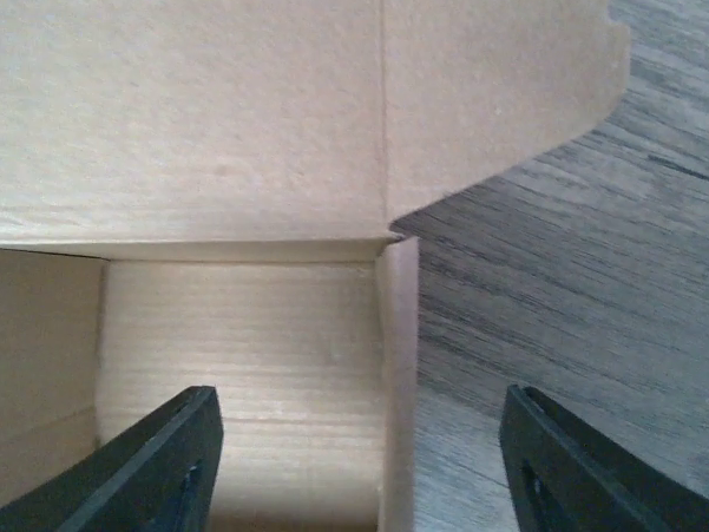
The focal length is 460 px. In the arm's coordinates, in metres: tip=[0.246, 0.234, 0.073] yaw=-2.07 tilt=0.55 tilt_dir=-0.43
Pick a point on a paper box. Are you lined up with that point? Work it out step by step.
Paper box: at (218, 131)
Spot straight below the gripper: (369, 369)
Offset right in the picture ≈ -0.031 m
Offset up in the picture ≈ 0.061 m
Picture right, in the arm's axes = (cos(yaw), sin(yaw)) = (cos(-2.07), sin(-2.07)) = (-0.479, -0.878)
Picture up, in the arm's axes = (-sin(yaw), cos(yaw)) = (0.878, -0.479)
Move = offset right * picture right + offset up * picture up = -0.031 * (-0.479, -0.878) + 0.061 * (0.878, -0.479) = (0.068, -0.002) m
Goal = tip + move = (0.246, 0.234) + (0.068, -0.002) = (0.314, 0.232) m
Distance to move = sqrt(0.068^2 + (-0.002)^2) = 0.068 m
Lined up (within 0.02 m)? 0.068 >= 0.02, so no
